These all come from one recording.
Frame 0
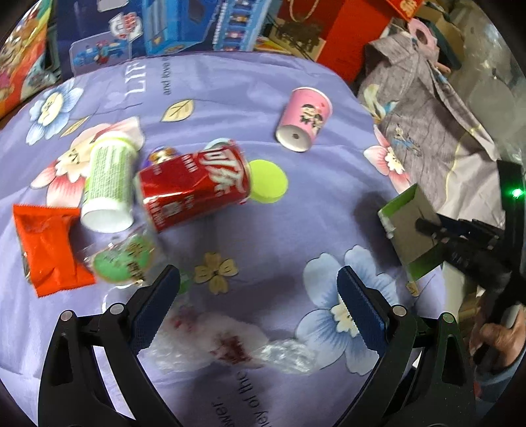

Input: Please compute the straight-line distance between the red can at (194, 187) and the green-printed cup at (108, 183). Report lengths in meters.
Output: 0.076 m
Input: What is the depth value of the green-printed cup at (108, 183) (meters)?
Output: 0.132 m
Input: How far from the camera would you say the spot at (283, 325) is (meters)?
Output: 0.166 m
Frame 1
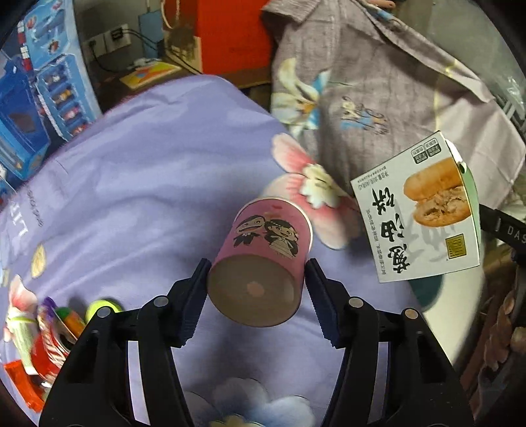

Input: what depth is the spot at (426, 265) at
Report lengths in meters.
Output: 0.106 m
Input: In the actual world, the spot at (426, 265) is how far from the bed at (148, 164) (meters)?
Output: 0.325 m
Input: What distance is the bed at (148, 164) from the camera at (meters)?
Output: 0.245 m
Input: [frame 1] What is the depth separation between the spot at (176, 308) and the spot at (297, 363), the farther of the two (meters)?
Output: 0.085 m
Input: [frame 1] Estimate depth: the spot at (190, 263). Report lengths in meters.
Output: 0.201 m
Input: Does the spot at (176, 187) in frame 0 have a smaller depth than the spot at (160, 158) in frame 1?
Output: Yep
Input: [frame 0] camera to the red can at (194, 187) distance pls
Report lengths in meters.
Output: 0.146 m
